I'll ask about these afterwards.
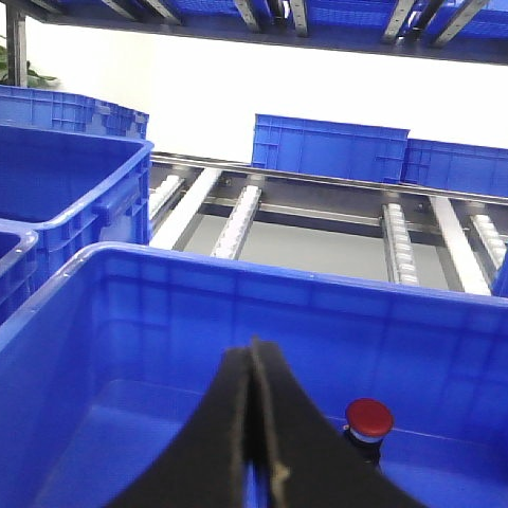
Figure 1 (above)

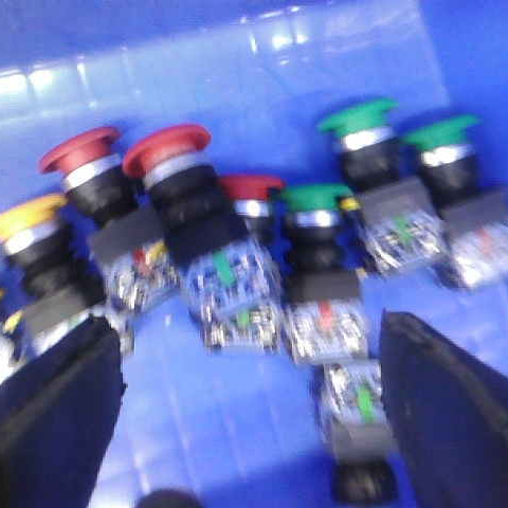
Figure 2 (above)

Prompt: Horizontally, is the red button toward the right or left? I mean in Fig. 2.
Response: left

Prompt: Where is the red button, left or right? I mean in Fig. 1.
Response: right

